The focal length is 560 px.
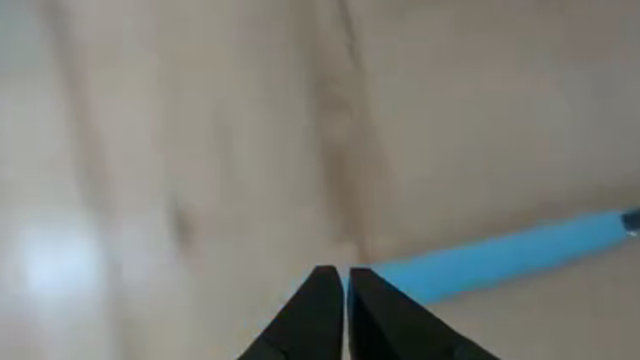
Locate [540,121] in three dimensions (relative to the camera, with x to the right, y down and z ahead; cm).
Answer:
(6.0, -1.6, 15.5)

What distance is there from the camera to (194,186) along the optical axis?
205 millimetres

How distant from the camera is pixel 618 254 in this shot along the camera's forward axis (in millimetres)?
147

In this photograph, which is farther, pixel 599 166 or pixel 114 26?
pixel 114 26

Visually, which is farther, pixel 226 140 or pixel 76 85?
pixel 76 85

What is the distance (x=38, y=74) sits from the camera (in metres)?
0.242

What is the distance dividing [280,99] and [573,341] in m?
0.114

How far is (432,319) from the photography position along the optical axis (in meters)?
0.082

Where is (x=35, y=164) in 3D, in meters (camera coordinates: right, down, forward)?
(-0.127, -0.007, 0.243)

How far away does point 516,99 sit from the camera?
157 millimetres

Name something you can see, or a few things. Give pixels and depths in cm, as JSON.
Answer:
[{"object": "blue-handled spoon", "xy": [599, 229], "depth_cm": 14.8}]

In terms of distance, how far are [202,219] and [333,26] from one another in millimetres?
83

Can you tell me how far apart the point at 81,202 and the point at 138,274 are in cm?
4.2

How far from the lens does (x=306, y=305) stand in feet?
0.280

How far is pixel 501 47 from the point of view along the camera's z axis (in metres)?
0.159

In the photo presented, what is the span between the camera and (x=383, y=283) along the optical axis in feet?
0.319

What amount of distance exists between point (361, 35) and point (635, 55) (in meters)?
0.075
